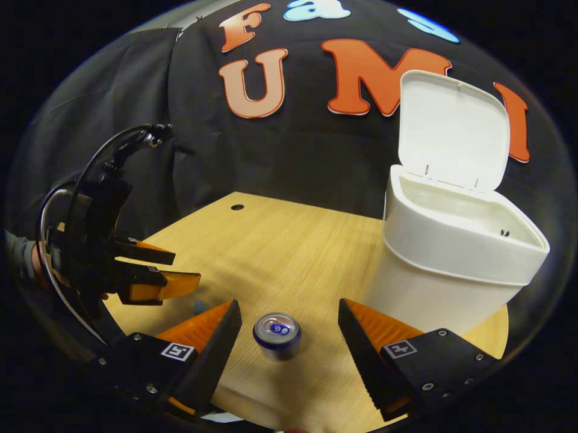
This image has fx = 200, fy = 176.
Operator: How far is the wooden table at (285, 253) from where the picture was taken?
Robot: roughly 17.6 inches
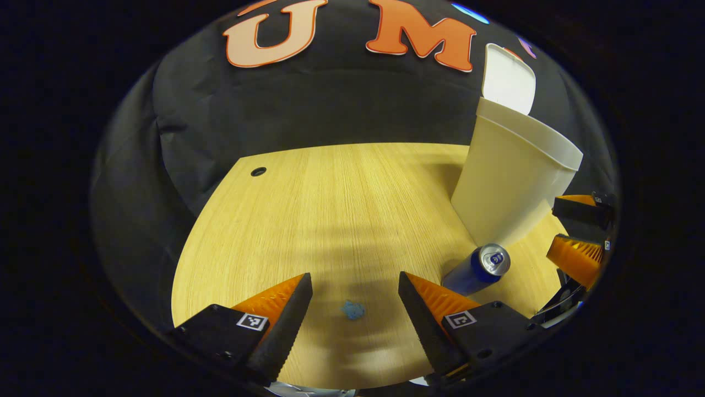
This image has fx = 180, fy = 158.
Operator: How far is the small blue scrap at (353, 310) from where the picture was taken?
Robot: roughly 7.7 inches
